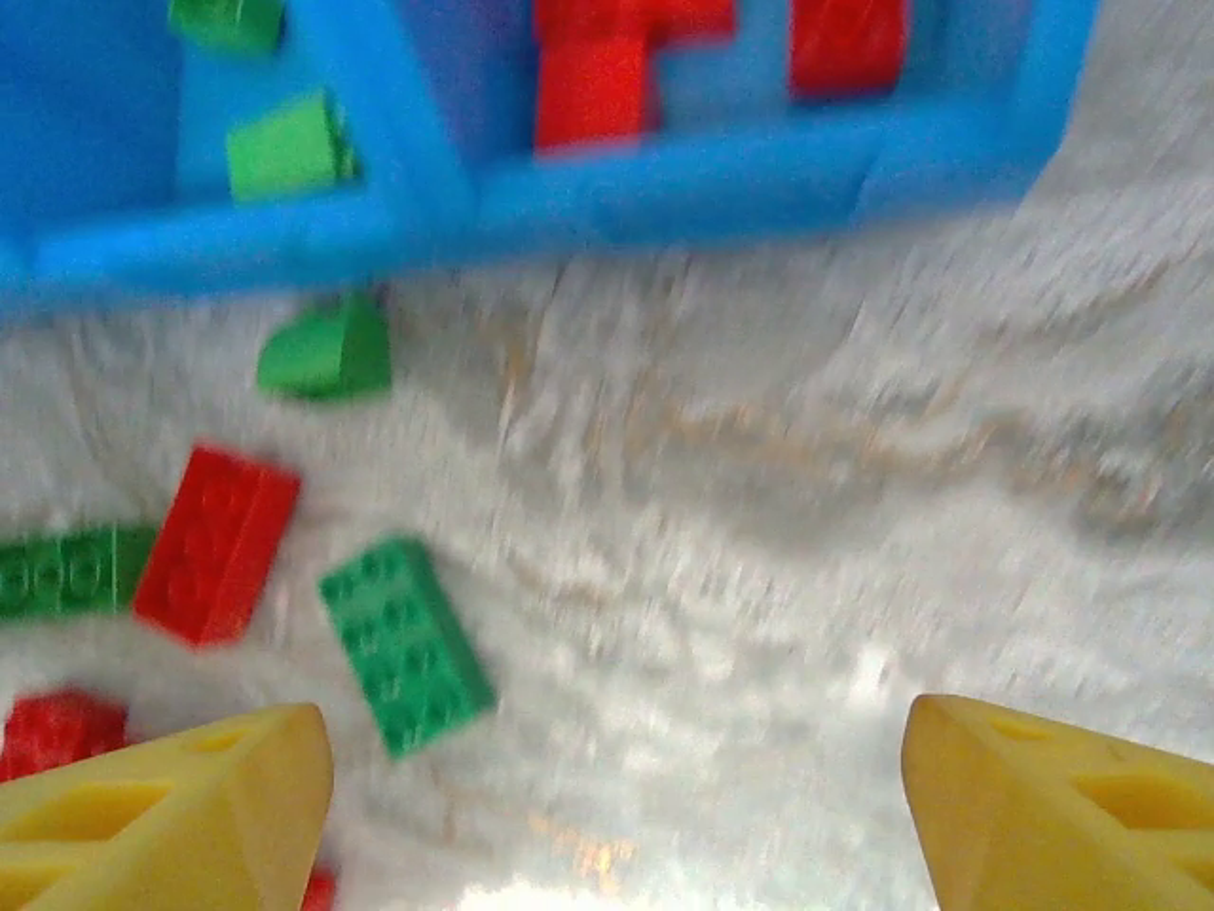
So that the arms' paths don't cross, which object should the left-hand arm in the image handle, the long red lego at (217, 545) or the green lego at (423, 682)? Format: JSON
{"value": "the long red lego"}
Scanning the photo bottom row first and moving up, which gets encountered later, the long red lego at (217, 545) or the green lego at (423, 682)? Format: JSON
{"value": "the long red lego"}
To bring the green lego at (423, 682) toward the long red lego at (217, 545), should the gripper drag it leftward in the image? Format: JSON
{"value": "yes"}
